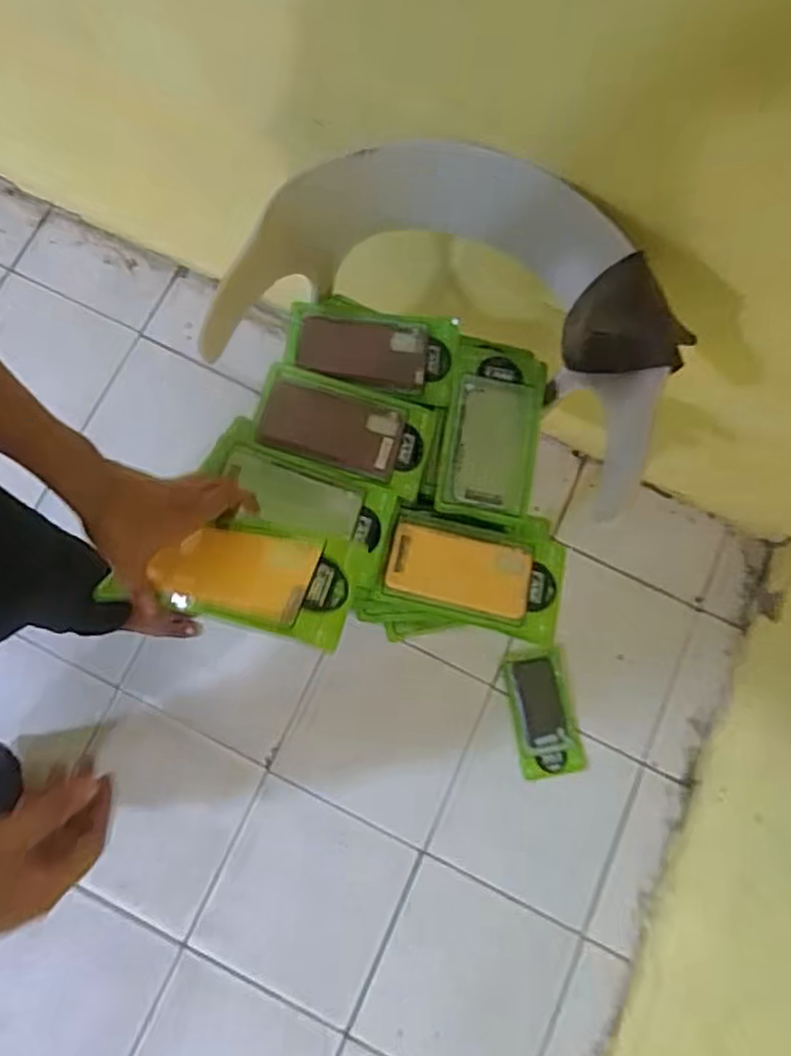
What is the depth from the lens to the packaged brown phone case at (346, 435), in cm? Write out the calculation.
Opposite edges: (256, 414), (418, 463)
True size across the view ~ 20.0 cm
Size in the image = sqrt((418 - 256)**2 + (463 - 414)**2) = 169 px
Focal length ~ 730 px
Depth = focal length * true size / size in the image = 730 * 20.0 / 169 = 86.4 cm
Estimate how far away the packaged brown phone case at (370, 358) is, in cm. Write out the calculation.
Opposite edges: (292, 337), (451, 366)
True size across the view ~ 19.9 cm
Size in the image = sqrt((451 - 292)**2 + (366 - 337)**2) = 162 px
Depth = focal length * true size / size in the image = 730 * 19.9 / 162 = 89.7 cm
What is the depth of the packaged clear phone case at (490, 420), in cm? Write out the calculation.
Opposite edges: (504, 349), (479, 517)
True size across the view ~ 20.7 cm
Size in the image = sqrt((504 - 479)**2 + (517 - 349)**2) = 170 px
Depth = focal length * true size / size in the image = 730 * 20.7 / 170 = 88.9 cm
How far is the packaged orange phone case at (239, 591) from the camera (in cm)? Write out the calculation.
Opposite edges: (153, 564), (348, 613)
True size across the view ~ 16.9 cm
Size in the image = sqrt((348 - 153)**2 + (613 - 564)**2) = 201 px
Depth = focal length * true size / size in the image = 730 * 16.9 / 201 = 61.4 cm
